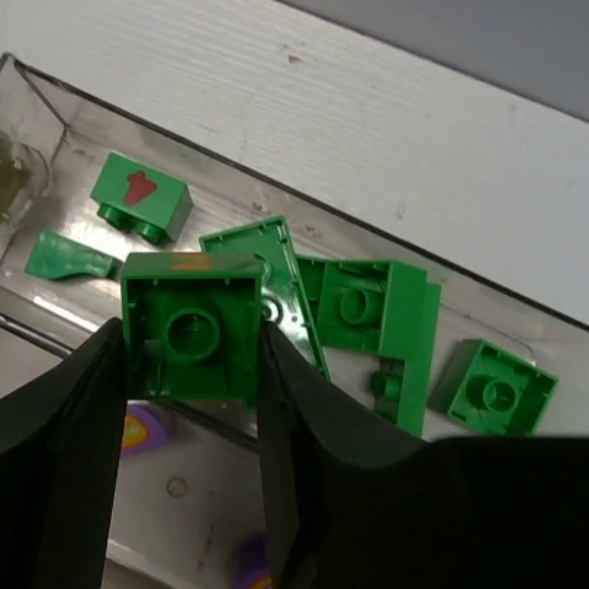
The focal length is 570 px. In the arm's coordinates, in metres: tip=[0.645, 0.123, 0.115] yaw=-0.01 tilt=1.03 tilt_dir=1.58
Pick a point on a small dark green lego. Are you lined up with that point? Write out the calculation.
Small dark green lego: at (489, 389)
Going straight down, the gripper lands at: (194, 334)
Offset right in the picture ~ 0.108 m
Offset up in the picture ~ -0.019 m
Picture right, in the arm's axes = (cos(yaw), sin(yaw)) = (cos(-0.01), sin(-0.01)) = (1.000, -0.010)
Picture up, in the arm's axes = (-sin(yaw), cos(yaw)) = (0.010, 1.000)
Move = offset right * picture right + offset up * picture up = 0.108 * (1.000, -0.010) + (-0.019) * (0.010, 1.000) = (0.108, -0.020) m
New position = tip + move = (0.645, 0.123) + (0.108, -0.020) = (0.753, 0.103) m
Distance to move = sqrt(0.108**2 + (-0.020)**2) = 0.110 m
Lined up (within 0.02 m)? 0.110 >= 0.02, so no
